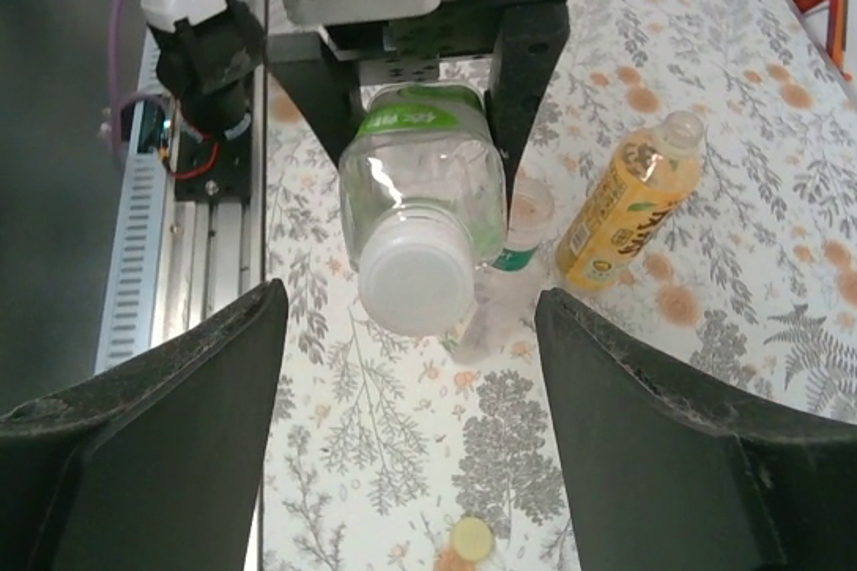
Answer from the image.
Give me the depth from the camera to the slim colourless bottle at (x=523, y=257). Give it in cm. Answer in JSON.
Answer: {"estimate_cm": 40.6}
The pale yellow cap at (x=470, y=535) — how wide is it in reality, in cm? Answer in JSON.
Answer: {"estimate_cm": 3.2}
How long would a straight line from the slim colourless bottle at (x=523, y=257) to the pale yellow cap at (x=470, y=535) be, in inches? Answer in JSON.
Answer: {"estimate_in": 8.6}
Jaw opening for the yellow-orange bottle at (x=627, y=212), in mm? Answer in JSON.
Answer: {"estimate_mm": 58}
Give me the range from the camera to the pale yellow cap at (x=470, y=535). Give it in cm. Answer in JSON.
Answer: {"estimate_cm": 45.8}
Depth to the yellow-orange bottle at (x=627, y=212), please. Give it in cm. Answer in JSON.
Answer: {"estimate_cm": 45.8}
